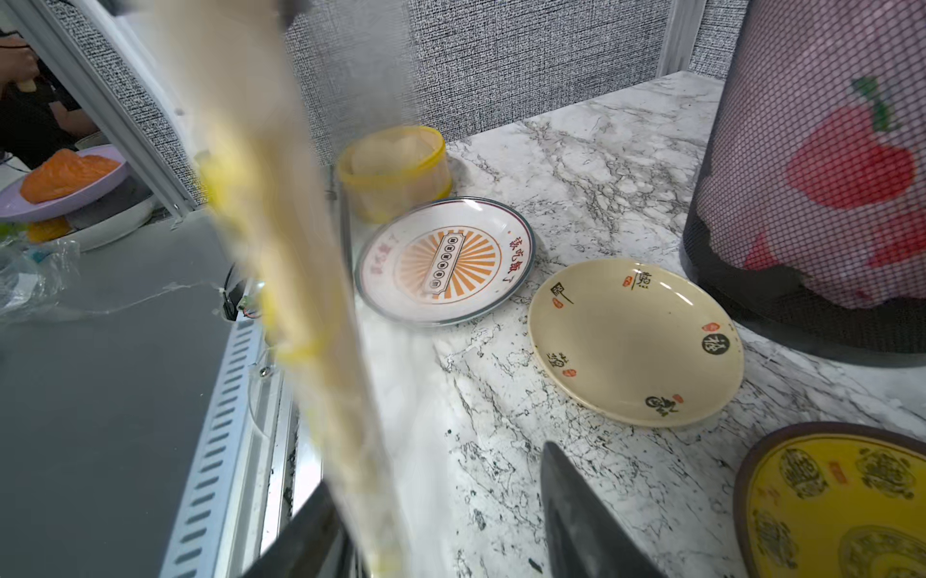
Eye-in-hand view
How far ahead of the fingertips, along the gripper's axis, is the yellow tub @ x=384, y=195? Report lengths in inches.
Approximately 15.0 in.

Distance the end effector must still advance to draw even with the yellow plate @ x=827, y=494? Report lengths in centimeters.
Approximately 5.2 cm.

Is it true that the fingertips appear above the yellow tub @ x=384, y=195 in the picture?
No.

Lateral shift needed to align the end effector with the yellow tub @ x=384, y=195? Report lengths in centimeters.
Left 9.5 cm.

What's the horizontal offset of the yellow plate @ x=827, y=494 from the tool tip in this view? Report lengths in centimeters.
Right 21.1 cm.

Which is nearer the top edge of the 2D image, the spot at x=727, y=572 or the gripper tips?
The gripper tips.

